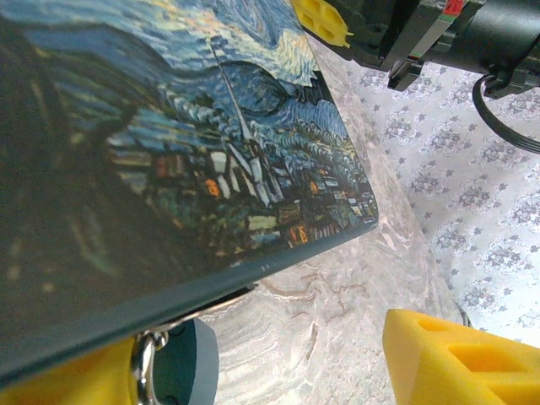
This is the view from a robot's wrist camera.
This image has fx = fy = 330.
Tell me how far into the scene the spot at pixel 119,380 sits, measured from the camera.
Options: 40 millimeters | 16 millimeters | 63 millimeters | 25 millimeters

63 millimeters

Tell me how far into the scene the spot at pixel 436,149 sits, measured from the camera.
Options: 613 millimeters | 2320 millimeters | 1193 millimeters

613 millimeters

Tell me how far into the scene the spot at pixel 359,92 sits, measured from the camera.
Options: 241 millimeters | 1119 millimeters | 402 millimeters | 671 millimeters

671 millimeters

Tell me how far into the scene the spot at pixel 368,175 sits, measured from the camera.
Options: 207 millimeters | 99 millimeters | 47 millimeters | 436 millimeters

436 millimeters

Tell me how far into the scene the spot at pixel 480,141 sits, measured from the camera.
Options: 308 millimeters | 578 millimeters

578 millimeters

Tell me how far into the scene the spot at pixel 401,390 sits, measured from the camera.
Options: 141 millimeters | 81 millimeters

81 millimeters

